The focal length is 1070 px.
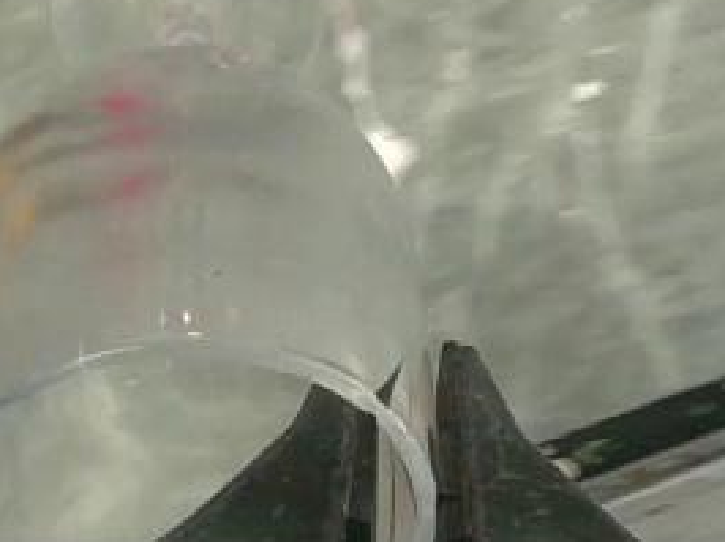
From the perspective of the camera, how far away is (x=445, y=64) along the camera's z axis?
0.371 m

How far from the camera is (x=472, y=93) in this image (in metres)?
0.377

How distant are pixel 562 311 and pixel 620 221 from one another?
0.135 feet

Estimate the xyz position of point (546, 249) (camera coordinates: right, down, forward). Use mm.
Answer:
(70, -8, 401)

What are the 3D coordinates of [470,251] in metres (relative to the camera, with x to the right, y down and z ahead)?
(0.040, -0.007, 0.393)

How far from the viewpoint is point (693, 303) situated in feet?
1.395

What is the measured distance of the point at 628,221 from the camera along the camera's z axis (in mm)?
407

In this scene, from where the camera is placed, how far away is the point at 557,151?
39.1 centimetres

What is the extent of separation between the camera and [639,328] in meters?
0.422

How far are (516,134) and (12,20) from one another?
17.5cm

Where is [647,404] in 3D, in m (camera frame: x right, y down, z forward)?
(0.117, 0.055, 0.433)

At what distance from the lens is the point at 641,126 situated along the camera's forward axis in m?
0.397

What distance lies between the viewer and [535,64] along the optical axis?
0.379 m

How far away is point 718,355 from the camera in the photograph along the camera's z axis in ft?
1.429
